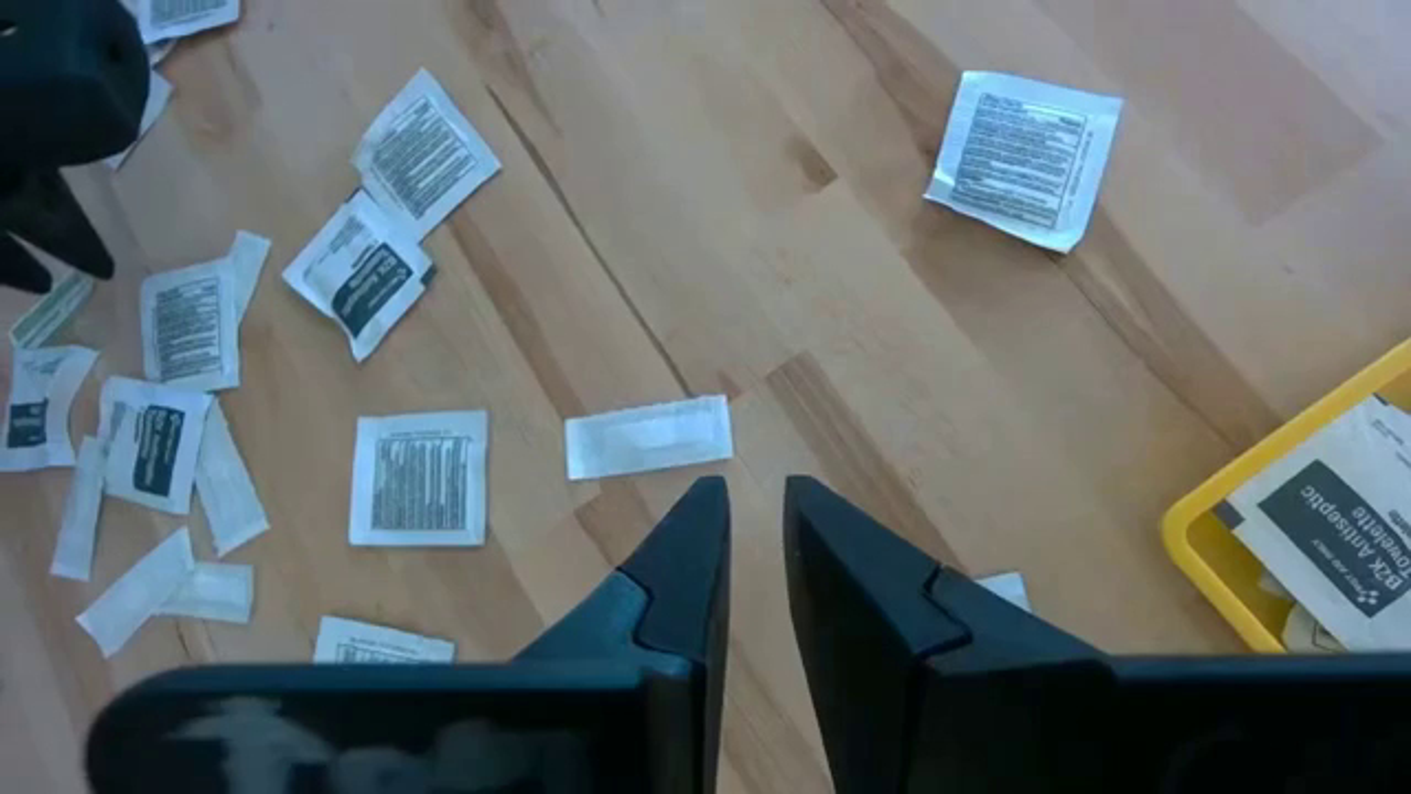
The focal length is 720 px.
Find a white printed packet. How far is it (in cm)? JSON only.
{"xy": [1030, 131], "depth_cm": 23.6}
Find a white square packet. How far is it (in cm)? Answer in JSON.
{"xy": [51, 367], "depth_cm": 32.4}
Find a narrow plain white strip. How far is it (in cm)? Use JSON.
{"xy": [115, 616], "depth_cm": 29.7}
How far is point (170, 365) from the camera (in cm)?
30.8
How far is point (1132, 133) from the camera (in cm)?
23.0
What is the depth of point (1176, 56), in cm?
23.0
